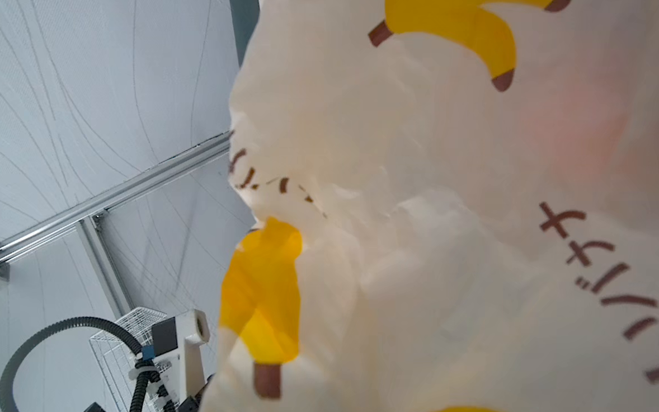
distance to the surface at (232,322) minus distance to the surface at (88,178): -660 mm
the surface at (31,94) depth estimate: 541 mm
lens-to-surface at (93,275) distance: 776 mm
